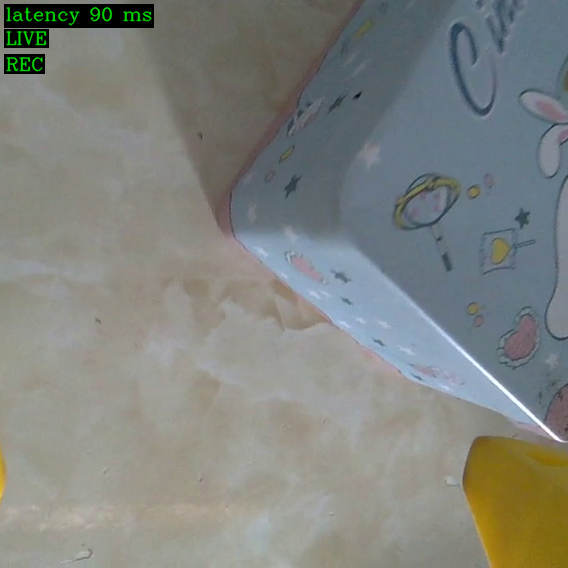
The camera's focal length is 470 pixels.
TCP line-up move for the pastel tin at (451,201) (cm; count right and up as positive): (5.5, 4.0)
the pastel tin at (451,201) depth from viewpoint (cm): 11.7
